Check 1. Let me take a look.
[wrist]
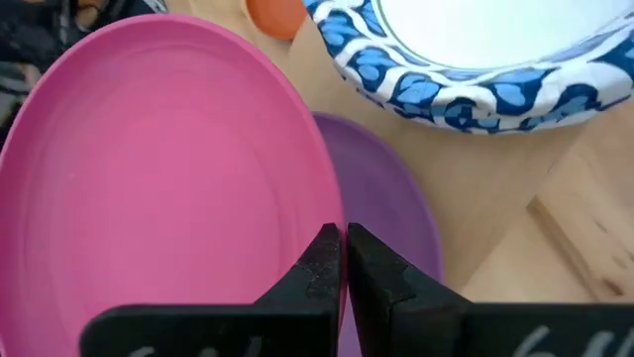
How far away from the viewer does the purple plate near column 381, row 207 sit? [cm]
19.9 cm.
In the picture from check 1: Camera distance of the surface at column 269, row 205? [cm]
13.3 cm.
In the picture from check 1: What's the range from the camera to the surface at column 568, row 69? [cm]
10.5 cm.
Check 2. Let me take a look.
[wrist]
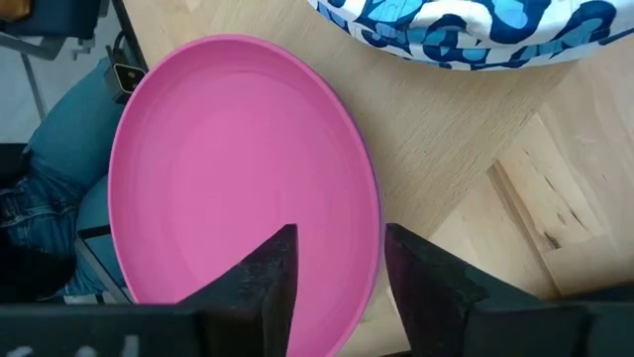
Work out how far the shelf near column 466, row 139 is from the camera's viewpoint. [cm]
15.1 cm.
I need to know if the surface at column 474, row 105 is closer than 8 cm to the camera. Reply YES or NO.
NO.
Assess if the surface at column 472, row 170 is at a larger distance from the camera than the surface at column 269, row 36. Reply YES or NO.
NO.
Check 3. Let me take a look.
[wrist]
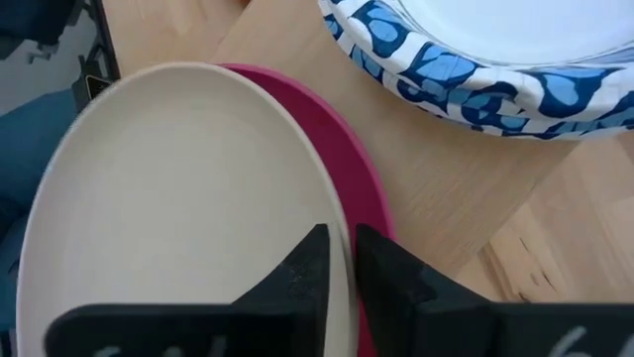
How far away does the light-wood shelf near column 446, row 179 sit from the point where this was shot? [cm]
15.8 cm.
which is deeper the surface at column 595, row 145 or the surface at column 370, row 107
The surface at column 595, row 145.
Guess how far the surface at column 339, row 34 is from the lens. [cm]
13.4 cm.
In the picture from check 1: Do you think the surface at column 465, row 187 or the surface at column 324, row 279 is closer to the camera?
The surface at column 324, row 279.
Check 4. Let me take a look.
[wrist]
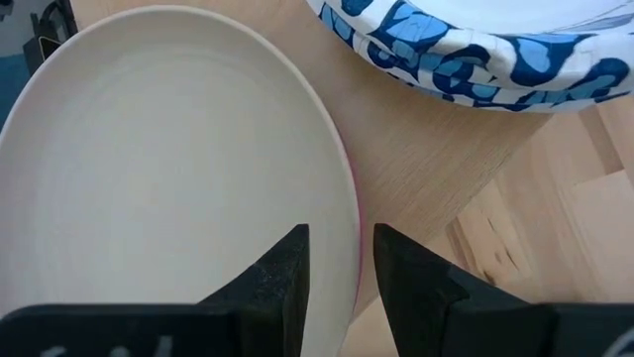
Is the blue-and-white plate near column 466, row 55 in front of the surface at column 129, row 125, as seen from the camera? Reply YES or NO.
YES.
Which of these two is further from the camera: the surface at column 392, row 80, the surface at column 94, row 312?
The surface at column 392, row 80.
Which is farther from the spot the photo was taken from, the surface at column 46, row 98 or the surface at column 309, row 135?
The surface at column 46, row 98.
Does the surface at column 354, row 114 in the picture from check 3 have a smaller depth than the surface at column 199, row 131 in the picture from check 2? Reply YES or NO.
YES.
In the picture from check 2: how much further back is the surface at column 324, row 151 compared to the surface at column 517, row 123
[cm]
3.1 cm.
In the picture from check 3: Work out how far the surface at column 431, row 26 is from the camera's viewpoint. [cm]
14.2 cm.
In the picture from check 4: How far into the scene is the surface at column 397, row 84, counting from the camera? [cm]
15.8 cm.
